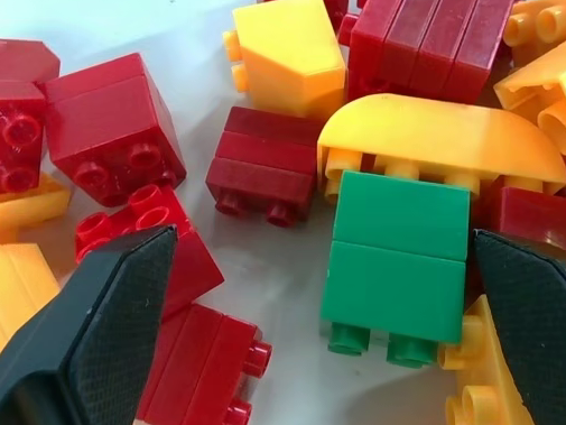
Prompt: Of the green block @ (x=397, y=257) and the dark red brick @ (x=268, y=164), which is a longer way from the camera?
Response: the dark red brick

Prompt: Given 19 centimeters, is the point at (x=263, y=27) nearer the camera than that?
Response: yes

Prompt: Estimate, in the real 3D scene, the distance from the curved yellow brick @ (x=437, y=142) to the dark red brick @ (x=268, y=164). [centimeters]
Response: 4.4 centimeters

Prompt: Work out how far the curved yellow brick @ (x=437, y=142) is from the camera's viewpoint. [centimeters]
Response: 10.6 centimeters

Prompt: How far into the scene is the point at (x=538, y=382), counting from the camera in centimeters?
Response: 7.4 centimeters

Prompt: Between the point at (x=271, y=2) and the green block @ (x=397, y=257), what's the distance in centimeters?
Response: 8.3 centimeters

Prompt: What's the distance from my viewpoint to the point at (x=360, y=89) in centimeters?
Response: 12.6 centimeters

Prompt: What's the range from the camera to the point at (x=25, y=146) in centimeters?
Response: 11.3 centimeters

